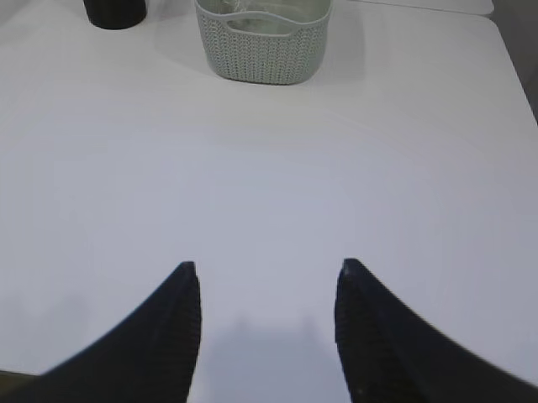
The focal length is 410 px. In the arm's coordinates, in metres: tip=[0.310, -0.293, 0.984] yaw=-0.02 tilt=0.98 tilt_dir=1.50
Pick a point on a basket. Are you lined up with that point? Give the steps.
Basket: at (262, 50)
Where the gripper would land if lowered straight down: (238, 375)
Error right in the picture: about 0.016 m
Error up in the picture: about 0.325 m
Picture right, in the arm's axes = (cos(yaw), sin(yaw)) = (cos(-0.02), sin(-0.02)) = (1.000, -0.020)
Picture up, in the arm's axes = (-sin(yaw), cos(yaw)) = (0.020, 1.000)
Move = error right * picture right + error up * picture up = 0.016 * (1.000, -0.020) + 0.325 * (0.020, 1.000) = (0.022, 0.325) m
Goal = tip + move = (0.310, -0.293) + (0.022, 0.325) = (0.332, 0.032) m
Length of the move = sqrt(0.022^2 + 0.325^2) = 0.326 m
Lined up (within 0.02 m)? 0.326 >= 0.02, so no
